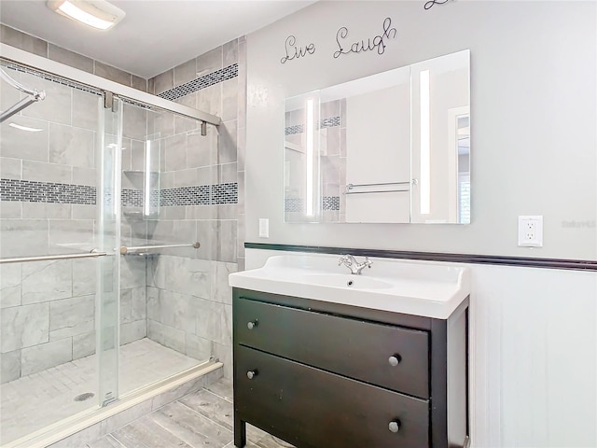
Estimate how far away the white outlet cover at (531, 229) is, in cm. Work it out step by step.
Endpoints: (530, 215), (530, 247)
Physical size ≈ 12.3 cm
Size in the image = 247 − 215 = 32 px
Focal length ≈ 330 px
Depth = focal length × physical size / size in the image = 330 × 12.3 / 32 = 126.8 cm
